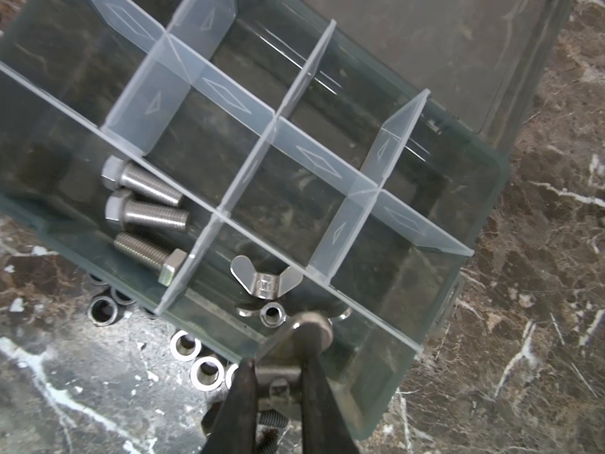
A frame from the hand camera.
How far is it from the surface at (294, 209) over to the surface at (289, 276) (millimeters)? 49mm.
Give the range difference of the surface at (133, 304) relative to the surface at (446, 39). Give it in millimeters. -49mm.
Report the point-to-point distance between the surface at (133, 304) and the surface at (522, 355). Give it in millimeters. 329mm.
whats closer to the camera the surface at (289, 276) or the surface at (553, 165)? The surface at (289, 276).
